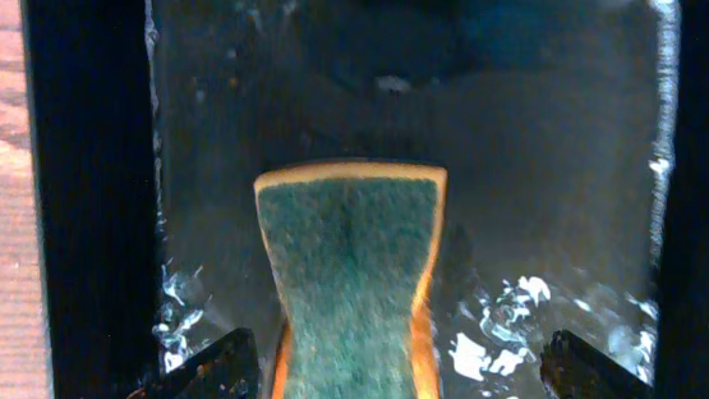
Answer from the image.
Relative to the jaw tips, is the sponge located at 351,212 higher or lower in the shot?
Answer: Higher
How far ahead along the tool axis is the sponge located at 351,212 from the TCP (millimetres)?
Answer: 29 mm
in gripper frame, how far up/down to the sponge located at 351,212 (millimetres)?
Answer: 21 mm up
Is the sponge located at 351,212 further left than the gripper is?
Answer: Yep
